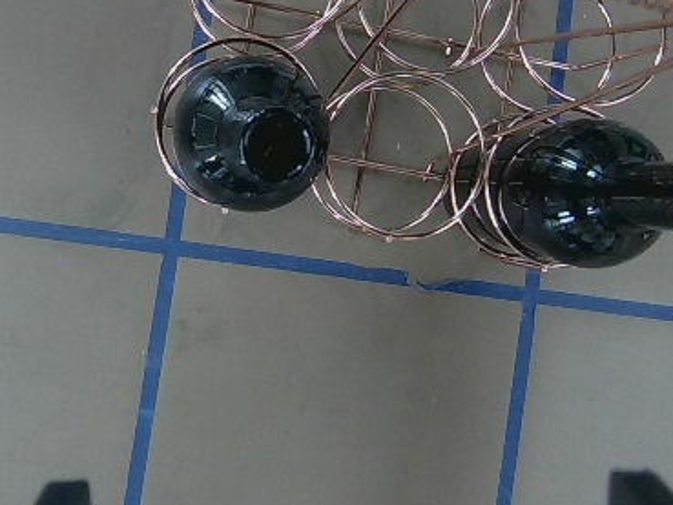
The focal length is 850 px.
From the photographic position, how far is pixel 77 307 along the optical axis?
0.522 meters

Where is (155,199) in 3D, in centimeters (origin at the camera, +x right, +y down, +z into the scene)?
(-11.3, -3.3, 52.7)

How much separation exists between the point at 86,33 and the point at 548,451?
1.325ft

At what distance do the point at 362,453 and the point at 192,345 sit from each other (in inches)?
5.11

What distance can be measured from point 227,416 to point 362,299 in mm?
113

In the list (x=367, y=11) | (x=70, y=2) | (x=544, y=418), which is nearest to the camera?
(x=70, y=2)

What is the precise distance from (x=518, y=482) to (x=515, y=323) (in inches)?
4.10

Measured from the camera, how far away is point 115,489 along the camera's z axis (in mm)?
532

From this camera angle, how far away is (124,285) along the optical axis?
0.526 meters

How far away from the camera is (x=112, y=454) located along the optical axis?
53.1cm

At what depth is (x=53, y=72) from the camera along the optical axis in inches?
20.12

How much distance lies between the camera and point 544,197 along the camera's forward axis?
0.409m

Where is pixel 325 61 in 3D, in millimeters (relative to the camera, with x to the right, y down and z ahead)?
(-7, -124, 542)

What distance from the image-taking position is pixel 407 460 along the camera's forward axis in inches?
22.28

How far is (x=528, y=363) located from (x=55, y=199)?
32.4 centimetres

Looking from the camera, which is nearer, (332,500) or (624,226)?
(624,226)

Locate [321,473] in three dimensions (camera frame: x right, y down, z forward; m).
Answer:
(-0.010, 0.140, 0.556)

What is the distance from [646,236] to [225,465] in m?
0.294

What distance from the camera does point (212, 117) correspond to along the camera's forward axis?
0.360m

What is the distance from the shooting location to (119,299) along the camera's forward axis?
52.6 cm

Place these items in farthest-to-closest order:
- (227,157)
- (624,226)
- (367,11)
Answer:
(367,11)
(624,226)
(227,157)

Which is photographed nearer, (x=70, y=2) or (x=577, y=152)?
(x=577, y=152)
